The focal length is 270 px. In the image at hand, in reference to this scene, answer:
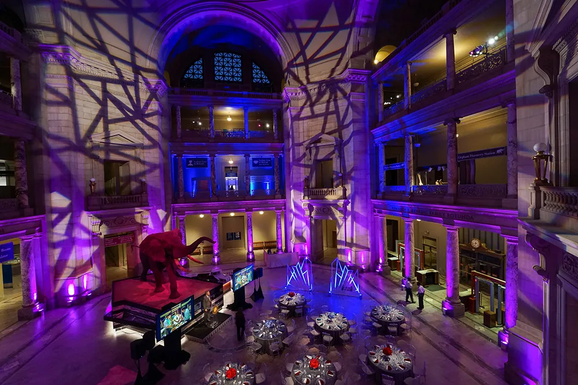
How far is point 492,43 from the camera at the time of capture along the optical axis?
1315 centimetres

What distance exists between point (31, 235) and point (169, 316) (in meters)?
9.58

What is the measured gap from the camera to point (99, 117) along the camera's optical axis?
1562 centimetres

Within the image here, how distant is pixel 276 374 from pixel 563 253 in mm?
8255

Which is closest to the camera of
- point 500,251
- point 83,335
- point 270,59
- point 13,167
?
point 83,335

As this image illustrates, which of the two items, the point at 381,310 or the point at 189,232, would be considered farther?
the point at 189,232

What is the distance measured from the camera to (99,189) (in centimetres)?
1544

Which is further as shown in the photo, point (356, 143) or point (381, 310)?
point (356, 143)

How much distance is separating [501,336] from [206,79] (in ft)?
82.1

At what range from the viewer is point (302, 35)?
64.5 ft

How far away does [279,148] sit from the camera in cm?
2233

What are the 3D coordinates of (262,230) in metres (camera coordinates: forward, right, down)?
(25.81, -2.61, 3.64)

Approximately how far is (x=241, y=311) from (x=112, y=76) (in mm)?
15770

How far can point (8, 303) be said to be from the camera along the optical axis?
14617mm

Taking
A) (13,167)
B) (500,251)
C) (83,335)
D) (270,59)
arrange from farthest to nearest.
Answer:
(270,59), (13,167), (500,251), (83,335)

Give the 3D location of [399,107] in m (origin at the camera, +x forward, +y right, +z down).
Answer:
(15.91, 6.59, -5.08)

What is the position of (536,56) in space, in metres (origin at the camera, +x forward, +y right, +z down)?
(6.45, 5.99, -3.31)

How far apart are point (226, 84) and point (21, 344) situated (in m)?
20.9

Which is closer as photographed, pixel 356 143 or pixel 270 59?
pixel 356 143

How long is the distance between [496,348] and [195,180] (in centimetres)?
2205

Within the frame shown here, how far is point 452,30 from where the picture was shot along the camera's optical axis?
38.4 ft

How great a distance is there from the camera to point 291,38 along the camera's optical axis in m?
19.8

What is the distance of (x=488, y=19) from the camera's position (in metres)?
11.5
